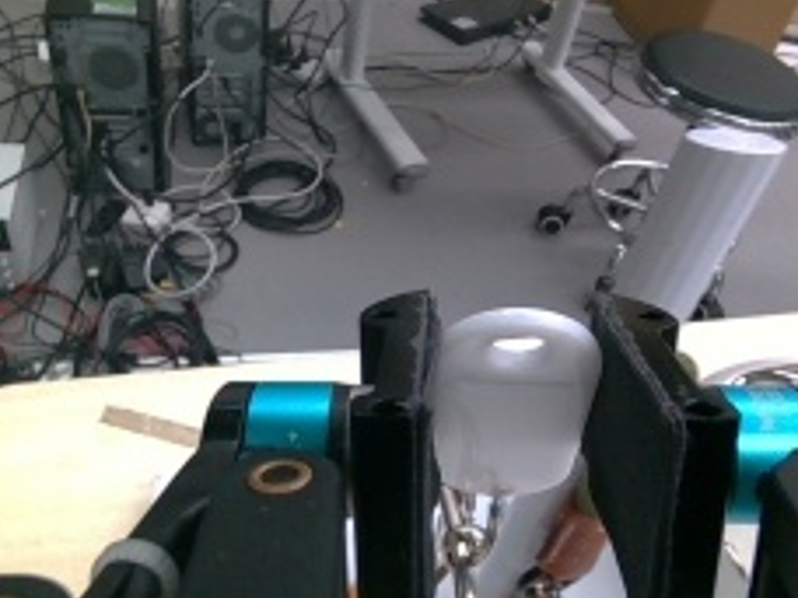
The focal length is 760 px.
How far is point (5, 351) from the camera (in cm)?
116.0
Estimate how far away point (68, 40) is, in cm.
124.9
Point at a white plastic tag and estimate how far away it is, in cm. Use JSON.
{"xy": [509, 403], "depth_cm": 10.1}
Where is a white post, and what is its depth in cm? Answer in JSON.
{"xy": [712, 218], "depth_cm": 16.6}
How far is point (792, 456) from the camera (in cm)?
7.4
